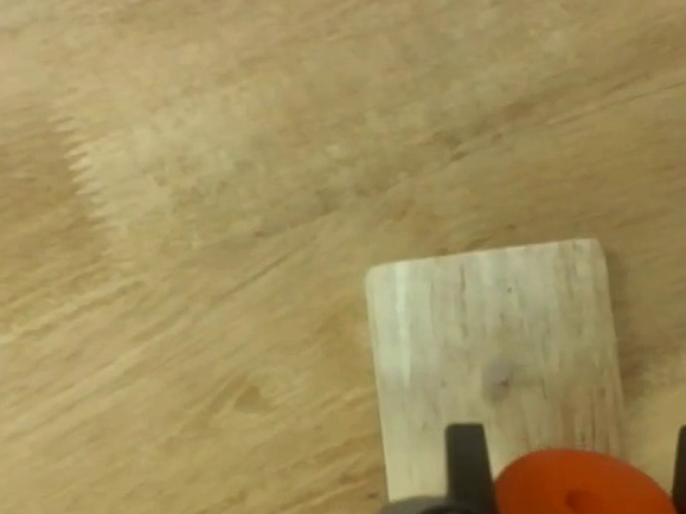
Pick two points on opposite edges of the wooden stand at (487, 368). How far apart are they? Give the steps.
True size: about 5.4 cm
Opposite edges: (377, 382), (616, 353)
Size in the image = sqrt((616 - 377)^2 + (382 - 353)^2) = 241 px
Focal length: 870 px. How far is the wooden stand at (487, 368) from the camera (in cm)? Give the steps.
Depth = focal length * true size / size in the image = 870 * 5.4 / 241 = 19.5 cm
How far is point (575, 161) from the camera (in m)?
0.207
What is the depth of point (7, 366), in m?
0.208
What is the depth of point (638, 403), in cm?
20.3
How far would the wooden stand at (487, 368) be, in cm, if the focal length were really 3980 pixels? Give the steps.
Depth = focal length * true size / size in the image = 3980 * 5.4 / 241 = 89.2 cm
